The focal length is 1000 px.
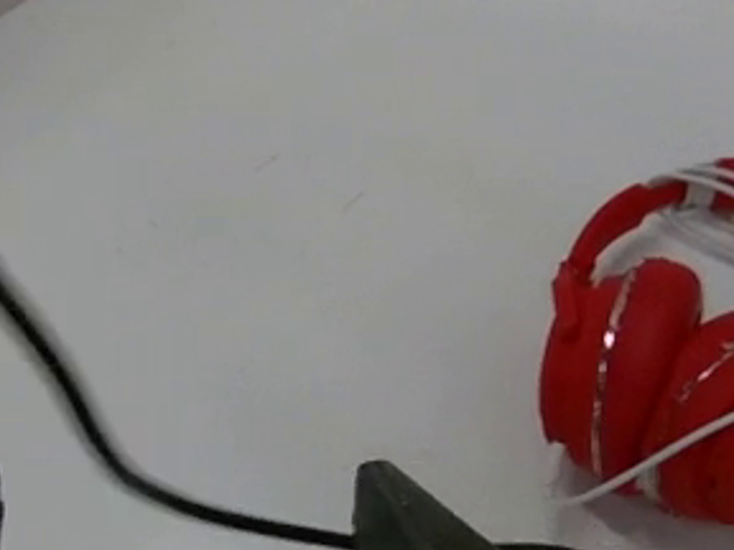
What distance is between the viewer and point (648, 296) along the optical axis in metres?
0.386

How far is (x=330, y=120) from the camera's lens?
23.81 inches

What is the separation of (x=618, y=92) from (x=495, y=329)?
176 mm

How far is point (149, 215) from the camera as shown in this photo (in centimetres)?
57.1

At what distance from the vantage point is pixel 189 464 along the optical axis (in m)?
0.453

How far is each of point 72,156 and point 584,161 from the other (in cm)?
30.5

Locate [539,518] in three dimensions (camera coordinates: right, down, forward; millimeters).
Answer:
(69, 99, 415)

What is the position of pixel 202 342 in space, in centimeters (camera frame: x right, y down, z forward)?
(-8.4, 3.4, 50.1)

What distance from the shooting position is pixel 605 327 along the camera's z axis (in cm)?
38.3

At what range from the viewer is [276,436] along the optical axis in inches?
17.98

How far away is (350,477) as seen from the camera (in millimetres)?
439

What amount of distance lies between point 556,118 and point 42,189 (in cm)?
30.4

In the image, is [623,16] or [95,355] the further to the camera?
[623,16]

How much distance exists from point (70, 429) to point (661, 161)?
0.329m

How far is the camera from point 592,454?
0.381 meters

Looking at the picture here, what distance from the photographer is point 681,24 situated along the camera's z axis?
24.26 inches

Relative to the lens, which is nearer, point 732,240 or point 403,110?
point 732,240

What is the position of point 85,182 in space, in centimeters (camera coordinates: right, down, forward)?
(-17.2, -5.7, 60.0)

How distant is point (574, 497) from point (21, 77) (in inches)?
19.50

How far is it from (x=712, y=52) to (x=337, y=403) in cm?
29.9

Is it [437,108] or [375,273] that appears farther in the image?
[437,108]

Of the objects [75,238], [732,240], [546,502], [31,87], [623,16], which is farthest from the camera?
[31,87]

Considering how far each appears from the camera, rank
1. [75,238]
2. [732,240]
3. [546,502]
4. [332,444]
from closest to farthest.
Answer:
[546,502], [332,444], [732,240], [75,238]
